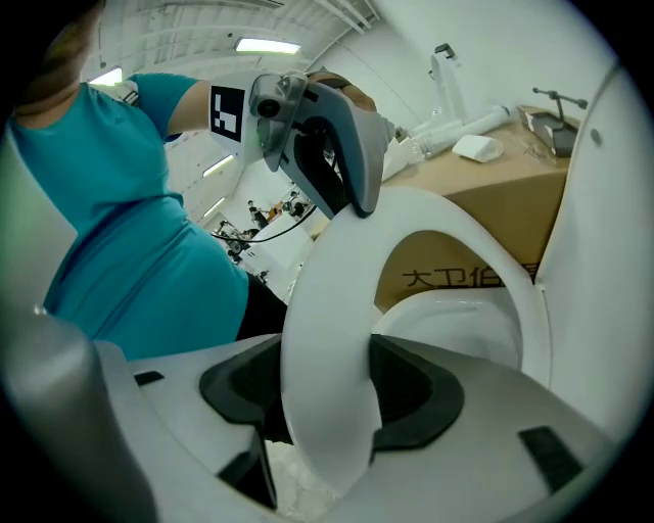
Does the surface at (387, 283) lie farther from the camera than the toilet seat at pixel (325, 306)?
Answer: Yes
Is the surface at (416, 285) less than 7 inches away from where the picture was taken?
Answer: No
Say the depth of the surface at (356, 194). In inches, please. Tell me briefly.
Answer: Roughly 4.1 inches from the viewpoint.
